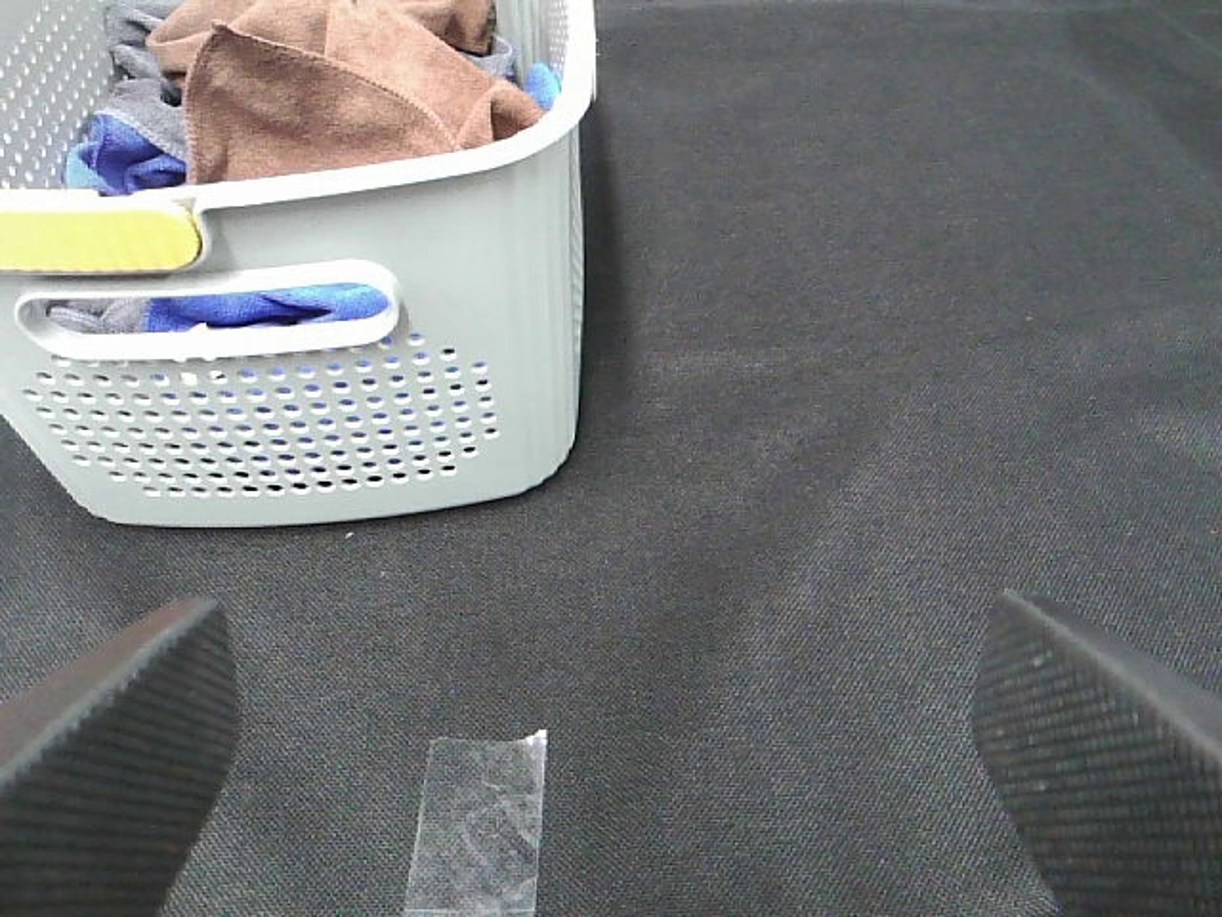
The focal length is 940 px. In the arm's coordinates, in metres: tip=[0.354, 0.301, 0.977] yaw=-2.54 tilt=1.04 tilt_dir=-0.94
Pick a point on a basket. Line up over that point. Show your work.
Basket: at (516, 251)
Spot straight below the gripper: below the image
Error right in the image ≈ -0.033 m
Error up in the image ≈ 0.192 m
Image right, in the arm's axes = (cos(yaw), sin(yaw)) = (cos(-2.54), sin(-2.54)) = (-0.824, -0.566)
Image up, in the arm's axes = (-sin(yaw), cos(yaw)) = (0.566, -0.824)
Move = error right × image right + error up × image up = -0.033 × (-0.824, -0.566) + 0.192 × (0.566, -0.824) = (0.136, -0.140) m
Goal = tip + move = (0.354, 0.301) + (0.136, -0.140) = (0.490, 0.161) m
Distance to move = √(0.136² + (-0.140)²) = 0.195 m
Lined up before the move (within 0.02 m)? 0.195 ≥ 0.02, so no
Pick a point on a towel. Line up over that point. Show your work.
Towel: at (325, 98)
Spot straight below the gripper: below the image
Error right in the image ≈ -0.136 m
Error up in the image ≈ 0.342 m
Image right, in the arm's axes = (cos(yaw), sin(yaw)) = (cos(-2.54), sin(-2.54)) = (-0.824, -0.566)
Image up, in the arm's axes = (-sin(yaw), cos(yaw)) = (0.566, -0.824)
Move = error right × image right + error up × image up = -0.136 × (-0.824, -0.566) + 0.342 × (0.566, -0.824) = (0.306, -0.205) m
Goal = tip + move = (0.354, 0.301) + (0.306, -0.205) = (0.660, 0.096) m
Distance to move = √(0.306² + (-0.205)²) = 0.368 m
Lined up before the move (within 0.02 m)? 0.368 ≥ 0.02, so no
